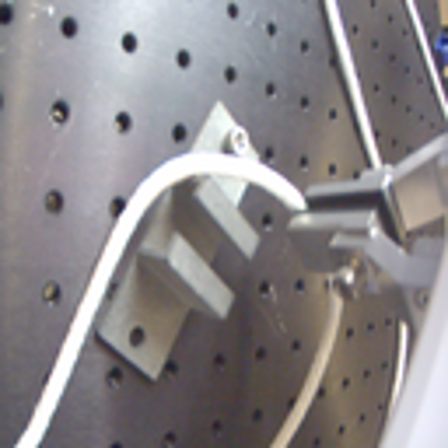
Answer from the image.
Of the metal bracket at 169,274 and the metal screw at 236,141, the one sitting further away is the metal screw.
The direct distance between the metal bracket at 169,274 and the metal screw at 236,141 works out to 2 in.
